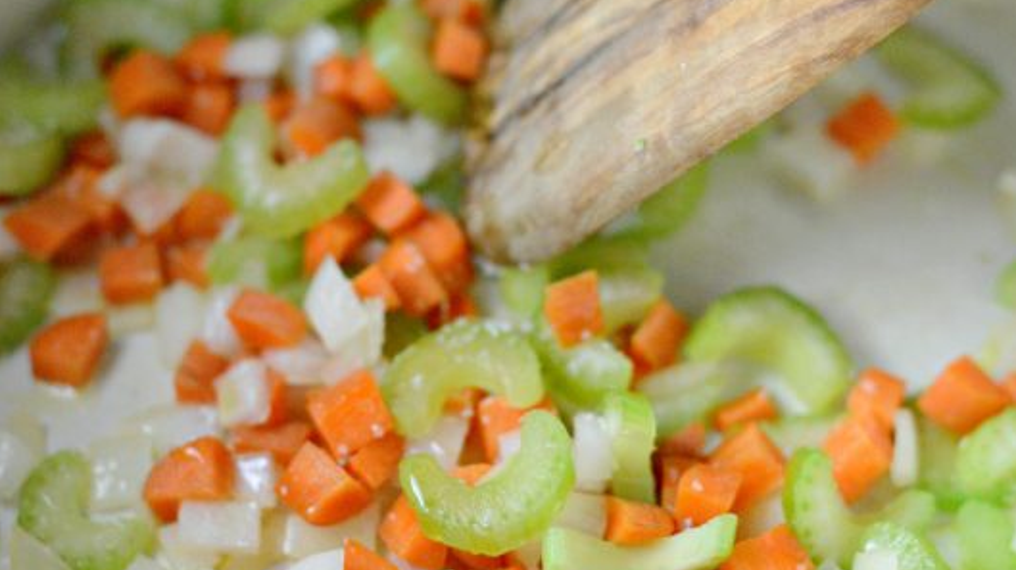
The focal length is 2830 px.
Operator: What is the distance between the camera and the sliced celery at (636, 559)?
Robot: 0.361 m.
Operator: Compute the depth of the spot at pixel (258, 415) in camera coordinates.
Robot: 0.381 m.
Operator: the depth at the spot at pixel (281, 526)?
Robot: 0.375 m.
Operator: The spot at pixel (872, 285) to the sliced celery at (636, 559), how far?
Robot: 0.063 m.
Operator: Find the distance between the spot at pixel (331, 338) and the camera.
Robot: 0.388 m.
Operator: how far between the spot at pixel (258, 415) and the spot at pixel (281, 526)
Robot: 0.016 m.
